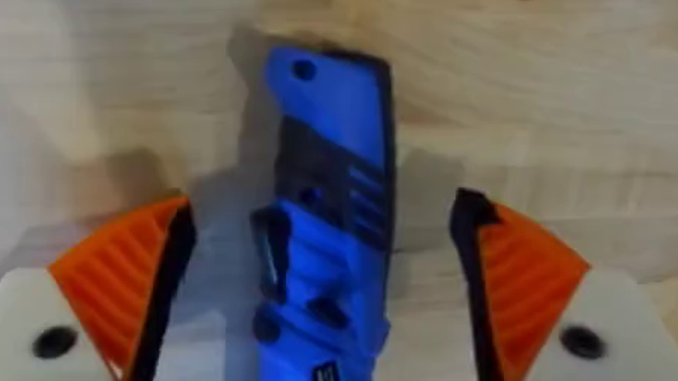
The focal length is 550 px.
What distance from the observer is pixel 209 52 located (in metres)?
0.180

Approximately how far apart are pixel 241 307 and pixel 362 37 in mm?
112

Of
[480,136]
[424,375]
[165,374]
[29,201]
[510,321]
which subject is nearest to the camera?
[510,321]

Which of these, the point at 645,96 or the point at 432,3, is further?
the point at 645,96

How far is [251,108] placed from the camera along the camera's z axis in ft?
0.629

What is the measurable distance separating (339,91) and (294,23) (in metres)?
0.040

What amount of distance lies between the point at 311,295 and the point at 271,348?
2.6cm

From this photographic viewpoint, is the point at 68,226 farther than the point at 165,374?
No

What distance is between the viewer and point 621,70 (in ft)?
0.909

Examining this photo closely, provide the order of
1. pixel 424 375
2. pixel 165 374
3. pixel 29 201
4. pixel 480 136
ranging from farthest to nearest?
pixel 424 375 > pixel 480 136 > pixel 165 374 > pixel 29 201

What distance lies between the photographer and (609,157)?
29.3 cm

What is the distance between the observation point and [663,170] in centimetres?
31.8

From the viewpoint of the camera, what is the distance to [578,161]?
0.282m

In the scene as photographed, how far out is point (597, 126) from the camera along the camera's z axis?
0.922 ft

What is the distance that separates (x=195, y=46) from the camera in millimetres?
177

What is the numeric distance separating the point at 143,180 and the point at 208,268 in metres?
0.042

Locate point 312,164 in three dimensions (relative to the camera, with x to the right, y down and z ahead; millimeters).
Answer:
(-8, -8, 171)

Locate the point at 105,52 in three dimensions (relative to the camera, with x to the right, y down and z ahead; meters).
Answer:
(-0.071, -0.042, 0.165)

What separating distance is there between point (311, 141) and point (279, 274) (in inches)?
1.80

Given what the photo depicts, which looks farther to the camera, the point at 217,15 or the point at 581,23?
the point at 581,23

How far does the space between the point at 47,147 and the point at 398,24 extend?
0.130 meters

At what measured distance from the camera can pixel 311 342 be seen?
18.5 cm

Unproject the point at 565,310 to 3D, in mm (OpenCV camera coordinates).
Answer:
(49, 26, 122)
